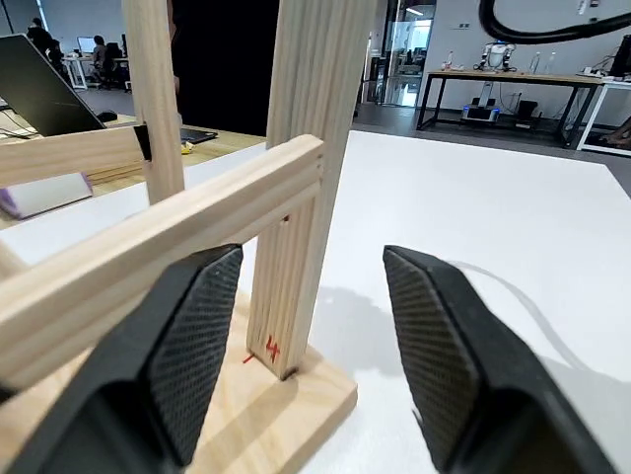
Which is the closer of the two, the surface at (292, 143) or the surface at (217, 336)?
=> the surface at (217, 336)
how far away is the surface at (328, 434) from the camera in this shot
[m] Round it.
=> 0.18 m
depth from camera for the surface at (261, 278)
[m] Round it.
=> 0.17 m
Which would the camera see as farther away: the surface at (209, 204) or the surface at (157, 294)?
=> the surface at (209, 204)
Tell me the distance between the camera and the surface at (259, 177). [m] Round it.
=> 0.10 m
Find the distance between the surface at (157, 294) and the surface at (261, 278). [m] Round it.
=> 0.11 m
